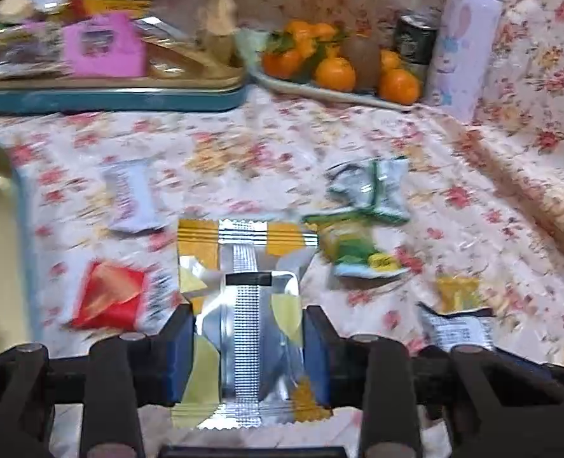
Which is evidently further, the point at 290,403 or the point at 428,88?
the point at 428,88

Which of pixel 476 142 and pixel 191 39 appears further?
pixel 476 142

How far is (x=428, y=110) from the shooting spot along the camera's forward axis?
0.498 m

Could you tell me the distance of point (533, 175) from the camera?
400 millimetres

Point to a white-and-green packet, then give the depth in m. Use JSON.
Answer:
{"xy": [372, 188], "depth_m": 0.352}

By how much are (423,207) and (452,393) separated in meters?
0.311

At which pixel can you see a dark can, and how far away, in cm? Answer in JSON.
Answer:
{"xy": [417, 36], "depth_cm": 49.8}

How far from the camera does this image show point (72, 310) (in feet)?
0.793

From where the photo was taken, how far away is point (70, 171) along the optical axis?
312mm

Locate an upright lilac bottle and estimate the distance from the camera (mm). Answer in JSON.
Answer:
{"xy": [468, 33], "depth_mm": 448}

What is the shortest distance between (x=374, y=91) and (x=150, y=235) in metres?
0.310

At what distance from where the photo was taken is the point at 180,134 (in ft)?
1.155

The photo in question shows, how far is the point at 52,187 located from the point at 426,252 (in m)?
0.276

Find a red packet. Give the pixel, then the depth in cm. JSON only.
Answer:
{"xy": [112, 296], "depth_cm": 24.3}

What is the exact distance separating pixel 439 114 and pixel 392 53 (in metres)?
0.090

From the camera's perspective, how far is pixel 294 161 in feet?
1.257

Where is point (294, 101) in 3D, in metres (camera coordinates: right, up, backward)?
(0.013, 0.122, -0.446)

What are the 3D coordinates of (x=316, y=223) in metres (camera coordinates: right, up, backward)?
(0.024, 0.004, -0.329)

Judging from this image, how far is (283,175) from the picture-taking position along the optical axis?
0.369 meters

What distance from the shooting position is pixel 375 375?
3.43 inches

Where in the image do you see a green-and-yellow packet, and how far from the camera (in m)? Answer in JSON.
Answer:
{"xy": [353, 246], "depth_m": 0.307}

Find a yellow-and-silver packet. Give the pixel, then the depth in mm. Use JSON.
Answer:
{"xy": [248, 300], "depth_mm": 157}

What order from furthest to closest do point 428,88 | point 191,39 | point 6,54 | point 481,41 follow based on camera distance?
point 428,88 > point 481,41 > point 191,39 > point 6,54
